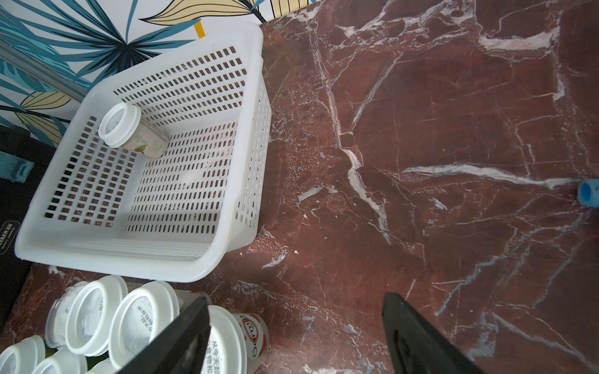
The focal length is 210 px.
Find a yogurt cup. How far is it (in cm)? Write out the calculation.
Pixel: (125, 130)
Opposite edges: (129, 150), (140, 110)
Apparent size = sqrt((140 - 129)^2 + (150 - 110)^2) = 41 px
Actual size ≈ 6.4 cm
Depth = focal length * actual size / apparent size = 210 * 6.4 / 41 = 32.8 cm
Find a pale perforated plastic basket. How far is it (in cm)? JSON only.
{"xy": [125, 214], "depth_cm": 37.1}
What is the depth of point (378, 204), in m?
0.227
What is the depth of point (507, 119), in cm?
20.9
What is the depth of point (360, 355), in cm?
19.0
